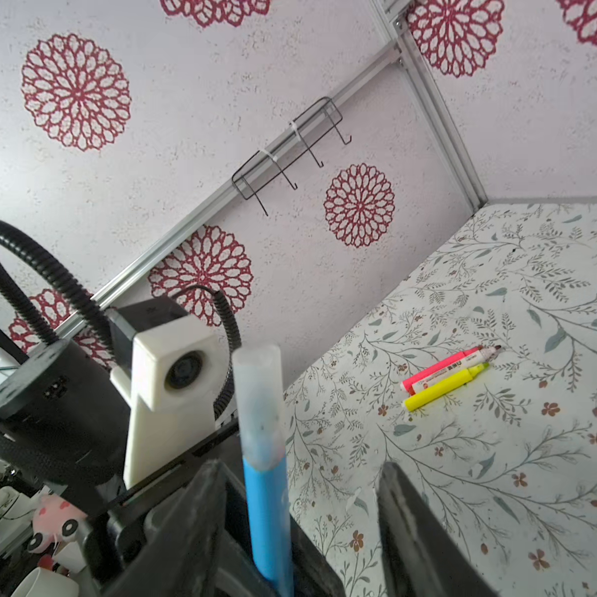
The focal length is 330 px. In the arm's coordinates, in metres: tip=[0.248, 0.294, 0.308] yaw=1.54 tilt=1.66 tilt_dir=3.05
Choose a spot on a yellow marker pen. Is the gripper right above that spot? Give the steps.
Yellow marker pen: at (445, 387)
Going straight down, the gripper lands: below the image
Gap right in the image ≈ 0.047 m
Gap up in the image ≈ 0.299 m
Image right, in the arm's axes = (cos(yaw), sin(yaw)) = (cos(1.54), sin(1.54)) = (0.031, 1.000)
Image up, in the arm's axes = (-sin(yaw), cos(yaw)) = (-1.000, 0.031)
Move = gap right × image right + gap up × image up = 0.047 × (0.031, 1.000) + 0.299 × (-1.000, 0.031) = (-0.298, 0.056) m
Goal = tip + move = (0.248, 0.294) + (-0.298, 0.056) = (-0.050, 0.350) m
Length of the move = √((-0.298)² + 0.056²) = 0.303 m
Lined up (within 0.02 m)? 0.303 ≥ 0.02, so no
